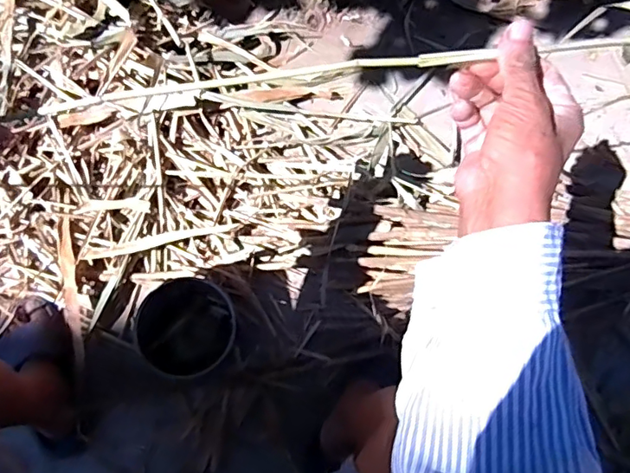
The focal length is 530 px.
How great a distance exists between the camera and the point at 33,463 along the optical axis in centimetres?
81.9

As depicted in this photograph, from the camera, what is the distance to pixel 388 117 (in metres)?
1.027

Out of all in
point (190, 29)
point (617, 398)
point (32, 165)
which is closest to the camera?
point (617, 398)

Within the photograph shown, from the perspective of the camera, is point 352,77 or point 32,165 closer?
point 32,165

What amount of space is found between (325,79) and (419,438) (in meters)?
0.866

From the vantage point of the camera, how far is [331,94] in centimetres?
106.7

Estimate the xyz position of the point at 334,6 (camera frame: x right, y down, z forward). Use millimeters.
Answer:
(41, -490, 1135)

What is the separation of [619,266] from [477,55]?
627 mm

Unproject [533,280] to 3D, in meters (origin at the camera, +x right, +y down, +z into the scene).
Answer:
(0.135, 0.027, 0.338)

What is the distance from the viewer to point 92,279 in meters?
0.931

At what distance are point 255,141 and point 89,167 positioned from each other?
0.315m

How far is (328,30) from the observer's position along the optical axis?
3.710 ft

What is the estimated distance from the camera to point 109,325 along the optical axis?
0.909 meters

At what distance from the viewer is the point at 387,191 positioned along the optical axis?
0.881 m

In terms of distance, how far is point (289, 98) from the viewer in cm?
105.2

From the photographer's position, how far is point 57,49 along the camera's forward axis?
97.1 cm

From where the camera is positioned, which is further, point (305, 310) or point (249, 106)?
point (249, 106)

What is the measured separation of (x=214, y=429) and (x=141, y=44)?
70.7 centimetres

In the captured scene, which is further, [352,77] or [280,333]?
[352,77]

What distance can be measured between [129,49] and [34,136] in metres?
0.243

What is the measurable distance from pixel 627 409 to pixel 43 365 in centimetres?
92.6

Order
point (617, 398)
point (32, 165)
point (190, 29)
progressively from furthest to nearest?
point (190, 29)
point (32, 165)
point (617, 398)

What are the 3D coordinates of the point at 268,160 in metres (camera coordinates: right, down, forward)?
(-0.087, -0.141, 0.984)
